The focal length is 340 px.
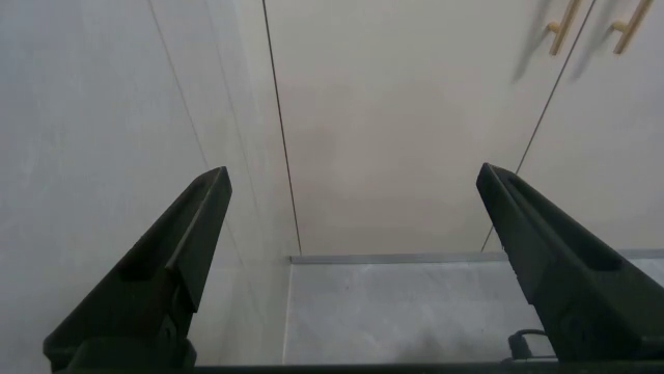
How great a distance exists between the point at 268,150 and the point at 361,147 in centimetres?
14.7

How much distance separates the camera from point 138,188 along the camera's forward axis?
18.6 centimetres

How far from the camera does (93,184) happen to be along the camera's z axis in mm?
152

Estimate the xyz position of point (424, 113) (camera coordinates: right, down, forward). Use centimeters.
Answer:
(13.8, -11.5, 49.8)

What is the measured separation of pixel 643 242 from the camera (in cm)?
73.3

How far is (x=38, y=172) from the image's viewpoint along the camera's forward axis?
4.91 inches

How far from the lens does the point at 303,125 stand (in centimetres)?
50.0

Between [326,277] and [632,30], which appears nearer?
[632,30]

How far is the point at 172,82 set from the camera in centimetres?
22.1

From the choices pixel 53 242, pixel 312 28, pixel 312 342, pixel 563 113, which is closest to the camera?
pixel 53 242

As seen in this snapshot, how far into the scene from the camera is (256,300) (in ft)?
1.52

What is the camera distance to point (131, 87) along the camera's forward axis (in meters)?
0.18

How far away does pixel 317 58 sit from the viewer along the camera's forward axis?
0.43 metres

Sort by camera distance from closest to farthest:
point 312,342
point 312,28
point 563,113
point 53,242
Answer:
point 53,242 → point 312,28 → point 563,113 → point 312,342

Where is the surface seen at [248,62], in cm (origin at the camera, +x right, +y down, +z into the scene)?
(-10.7, -16.4, 42.9)

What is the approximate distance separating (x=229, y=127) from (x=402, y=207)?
1.292 ft

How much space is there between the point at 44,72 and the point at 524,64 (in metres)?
0.51

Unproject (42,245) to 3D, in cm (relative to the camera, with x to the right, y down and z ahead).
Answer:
(-11.1, 2.1, 12.6)

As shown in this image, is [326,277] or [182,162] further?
[326,277]

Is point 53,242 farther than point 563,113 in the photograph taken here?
No

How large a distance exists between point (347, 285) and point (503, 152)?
46.3 centimetres

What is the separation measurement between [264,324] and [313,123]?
1.027ft

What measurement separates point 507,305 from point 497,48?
59.1 cm
